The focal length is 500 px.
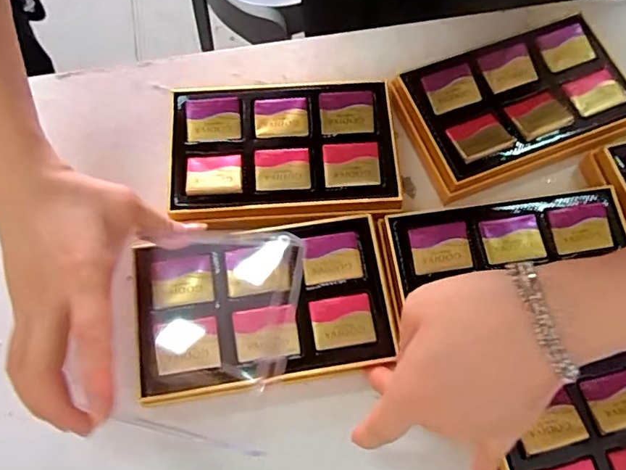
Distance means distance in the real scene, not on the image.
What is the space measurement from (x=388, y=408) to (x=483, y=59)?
27.8cm

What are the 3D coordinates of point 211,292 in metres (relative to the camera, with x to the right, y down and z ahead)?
(-0.065, 0.037, 0.324)

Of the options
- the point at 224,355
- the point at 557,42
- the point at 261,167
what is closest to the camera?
the point at 224,355

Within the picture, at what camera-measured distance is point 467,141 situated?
1.200 ft

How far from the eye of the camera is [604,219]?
341mm

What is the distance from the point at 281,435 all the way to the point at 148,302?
0.122m

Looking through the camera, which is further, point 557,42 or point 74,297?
point 557,42

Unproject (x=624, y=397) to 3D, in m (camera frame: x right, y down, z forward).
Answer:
(0.192, 0.100, 0.307)

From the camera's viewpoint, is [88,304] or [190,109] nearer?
[88,304]

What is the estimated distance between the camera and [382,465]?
1.060 feet

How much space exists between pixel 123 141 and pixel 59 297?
0.574 feet

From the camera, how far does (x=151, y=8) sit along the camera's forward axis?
4.799ft

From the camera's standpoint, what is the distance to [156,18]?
57.79 inches

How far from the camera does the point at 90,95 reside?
1.369 ft

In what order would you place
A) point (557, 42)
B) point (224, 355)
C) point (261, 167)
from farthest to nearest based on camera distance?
point (557, 42)
point (261, 167)
point (224, 355)

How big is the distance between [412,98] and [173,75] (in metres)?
0.196

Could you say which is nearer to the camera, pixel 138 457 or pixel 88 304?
pixel 88 304

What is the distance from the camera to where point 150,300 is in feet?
1.063

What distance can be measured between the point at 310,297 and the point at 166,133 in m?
0.184

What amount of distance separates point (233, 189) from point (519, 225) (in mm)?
199

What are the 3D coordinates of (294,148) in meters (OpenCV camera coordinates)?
(-0.013, -0.062, 0.362)

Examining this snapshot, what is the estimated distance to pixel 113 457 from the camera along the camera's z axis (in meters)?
0.324

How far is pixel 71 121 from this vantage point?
41.3 centimetres
